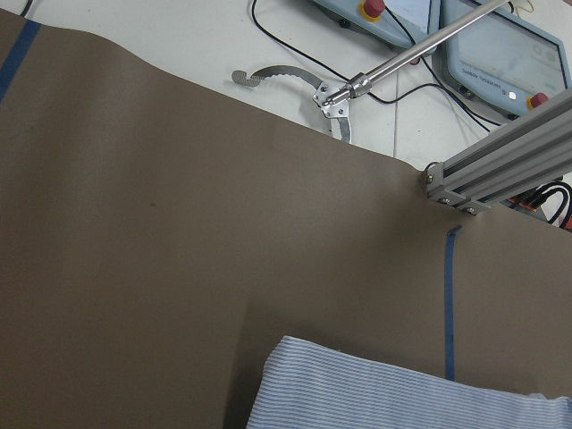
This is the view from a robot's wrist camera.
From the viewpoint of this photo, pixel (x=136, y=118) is 32.0 cm away.
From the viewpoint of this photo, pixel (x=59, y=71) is 30.7 cm away.
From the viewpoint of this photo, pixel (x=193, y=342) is 28.4 cm away.
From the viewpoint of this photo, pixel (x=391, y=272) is 37.2 cm away.
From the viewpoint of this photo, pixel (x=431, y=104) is 63.7 cm away.
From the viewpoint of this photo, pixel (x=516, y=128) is 33.2 cm away.
